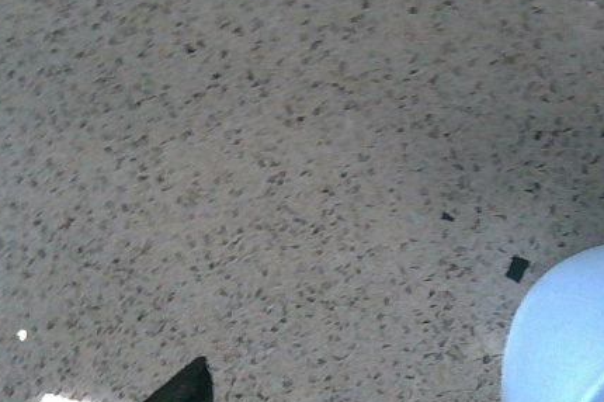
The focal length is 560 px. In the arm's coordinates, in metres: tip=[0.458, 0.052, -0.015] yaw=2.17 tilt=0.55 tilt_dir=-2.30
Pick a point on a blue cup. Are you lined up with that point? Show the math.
Blue cup: at (572, 352)
Going straight down, the gripper lands at: (419, 333)
Error right in the picture ~ 0.024 m
Error up in the picture ~ 0.009 m (measured parallel to the ground, though from here the point appears below the landing spot)
Picture right, in the arm's axes = (cos(yaw), sin(yaw)) = (cos(2.17), sin(2.17)) = (-0.564, 0.826)
Picture up, in the arm's axes = (-sin(yaw), cos(yaw)) = (-0.826, -0.564)
Move = error right * picture right + error up * picture up = 0.024 * (-0.564, 0.826) + 0.009 * (-0.826, -0.564) = (-0.021, 0.015) m
Target = tip + move = (0.458, 0.052) + (-0.021, 0.015) = (0.437, 0.067) m
Length of the move = sqrt((-0.021)**2 + 0.015**2) = 0.026 m
Lined up (within 0.02 m)? 0.026 >= 0.02, so no
